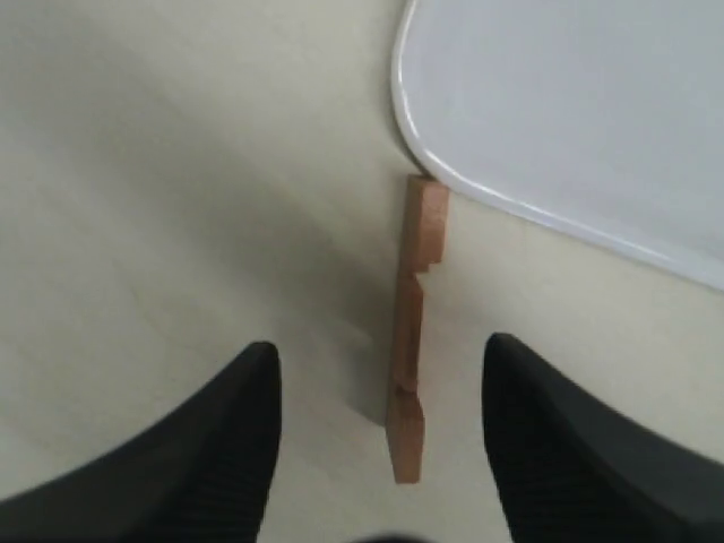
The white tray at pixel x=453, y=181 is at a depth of 14.2 centimeters.
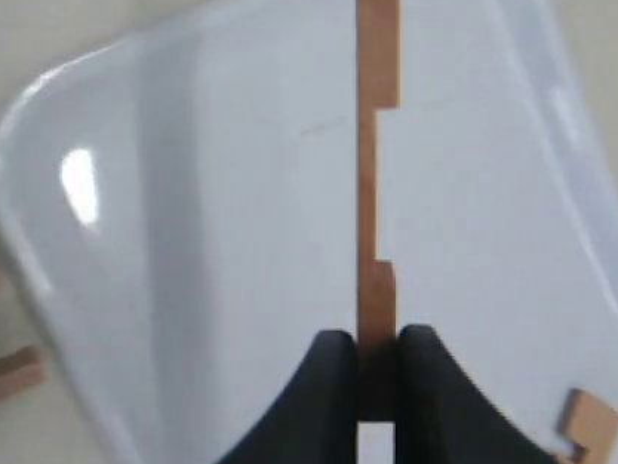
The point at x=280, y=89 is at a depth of 23.2 centimeters.
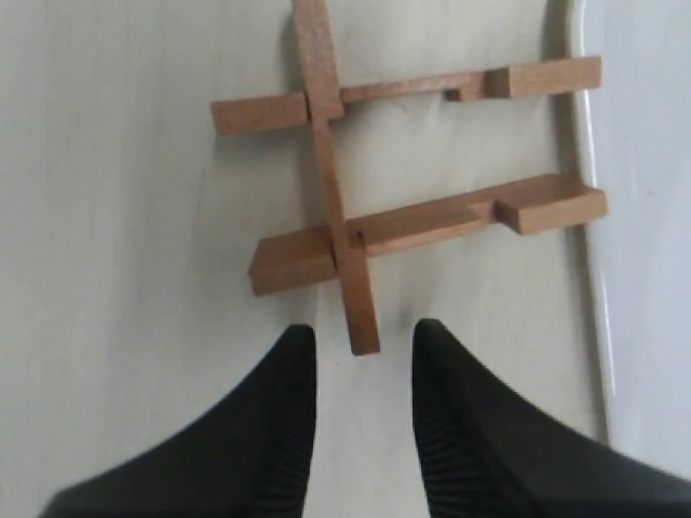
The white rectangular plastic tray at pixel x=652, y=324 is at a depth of 14.3 centimeters.
